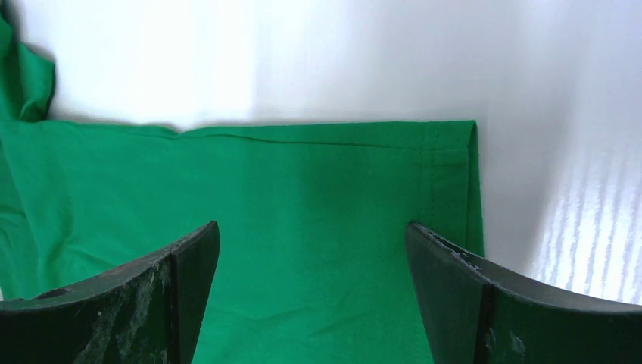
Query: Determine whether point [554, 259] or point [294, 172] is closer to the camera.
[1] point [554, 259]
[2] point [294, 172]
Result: [1] point [554, 259]
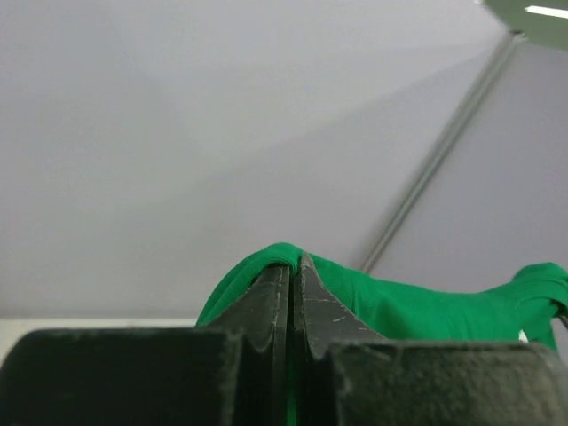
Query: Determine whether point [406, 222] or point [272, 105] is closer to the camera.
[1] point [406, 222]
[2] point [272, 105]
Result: [2] point [272, 105]
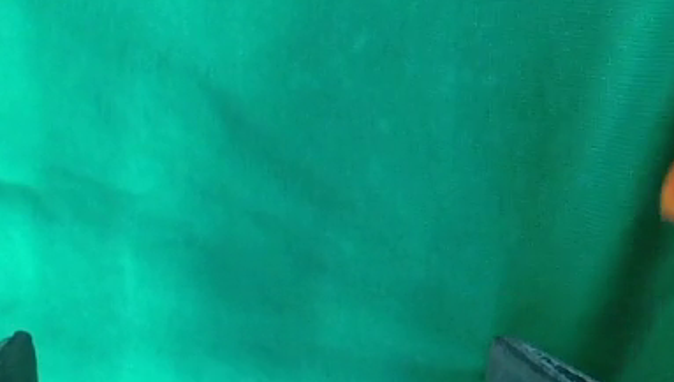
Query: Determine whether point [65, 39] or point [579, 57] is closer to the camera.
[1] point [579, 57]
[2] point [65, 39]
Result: [1] point [579, 57]
